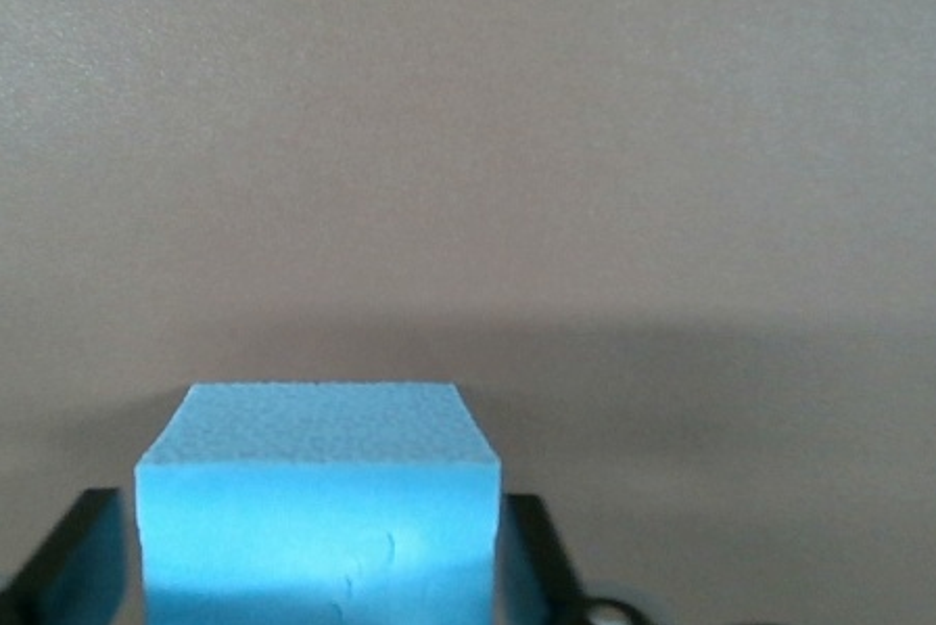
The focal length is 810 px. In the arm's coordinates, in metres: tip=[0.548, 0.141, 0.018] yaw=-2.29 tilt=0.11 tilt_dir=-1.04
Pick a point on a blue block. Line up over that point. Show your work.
Blue block: at (318, 552)
Where the gripper would land: (317, 525)
Offset right in the image ≈ 0.001 m
Offset up in the image ≈ 0.010 m, after correcting for the viewing angle (in raw pixels, the point is below the landing spot)
Image right, in the arm's axes = (cos(yaw), sin(yaw)) = (cos(-2.29), sin(-2.29)) = (-0.659, -0.752)
Image up, in the arm's axes = (-sin(yaw), cos(yaw)) = (0.752, -0.659)
Move = offset right * image right + offset up * image up = 0.001 * (-0.659, -0.752) + 0.010 * (0.752, -0.659) = (0.007, -0.007) m
New position = tip + move = (0.548, 0.141) + (0.007, -0.007) = (0.555, 0.134) m
Distance to move = sqrt(0.007^2 + (-0.007)^2) = 0.010 m
Lined up before the move (within 0.02 m)? 0.010 < 0.02, so yes
